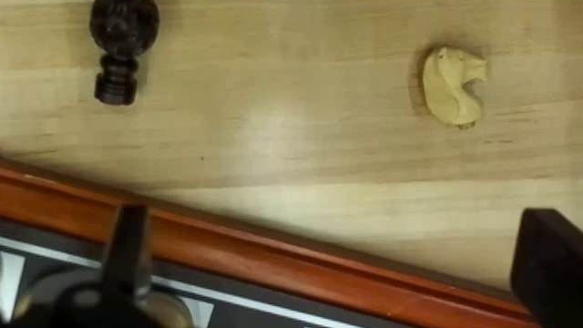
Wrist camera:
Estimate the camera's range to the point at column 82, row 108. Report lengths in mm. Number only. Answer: 266
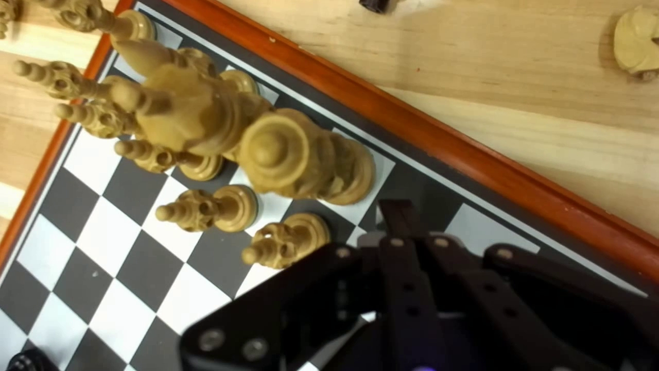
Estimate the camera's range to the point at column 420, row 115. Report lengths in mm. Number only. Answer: 206
